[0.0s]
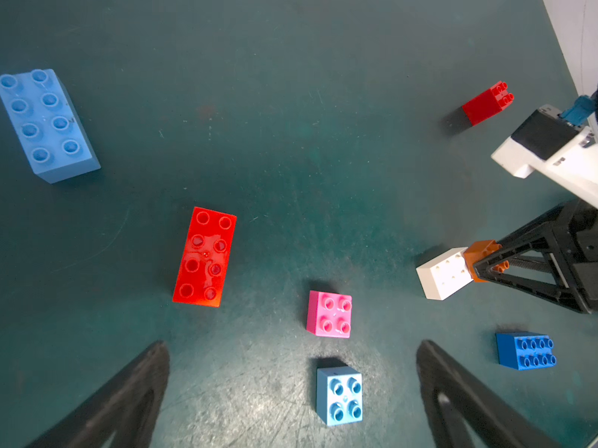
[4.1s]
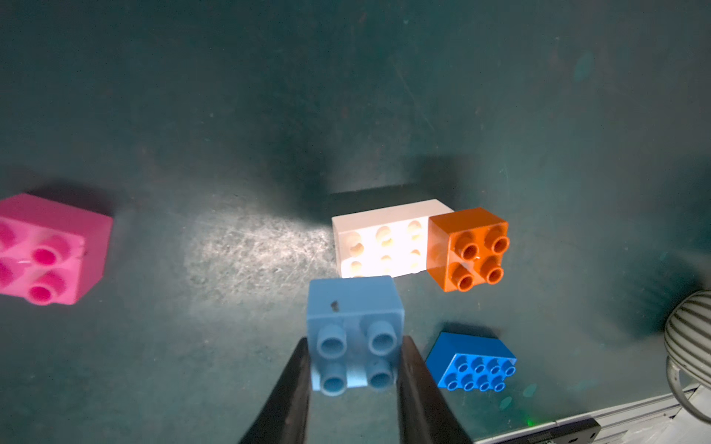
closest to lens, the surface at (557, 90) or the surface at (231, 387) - The surface at (557, 90)
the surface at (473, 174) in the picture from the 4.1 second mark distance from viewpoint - 14.3 cm
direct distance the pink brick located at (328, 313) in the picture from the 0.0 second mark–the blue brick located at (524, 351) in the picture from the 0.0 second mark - 24.9 cm
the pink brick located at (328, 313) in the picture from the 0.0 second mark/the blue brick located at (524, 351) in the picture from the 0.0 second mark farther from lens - The blue brick
